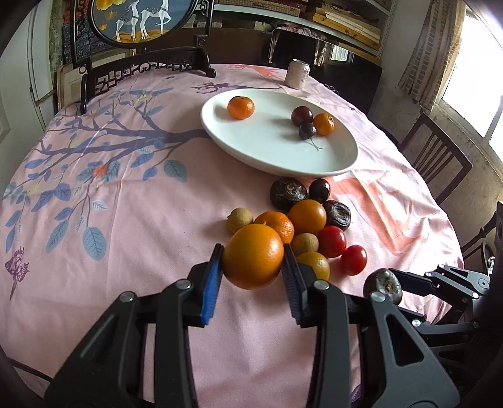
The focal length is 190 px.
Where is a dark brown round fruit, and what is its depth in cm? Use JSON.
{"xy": [287, 191], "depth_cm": 20.2}
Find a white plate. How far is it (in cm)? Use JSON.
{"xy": [264, 141], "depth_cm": 27.7}
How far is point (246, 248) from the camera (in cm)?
10.0
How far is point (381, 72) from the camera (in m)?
1.040
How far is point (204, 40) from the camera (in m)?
0.423
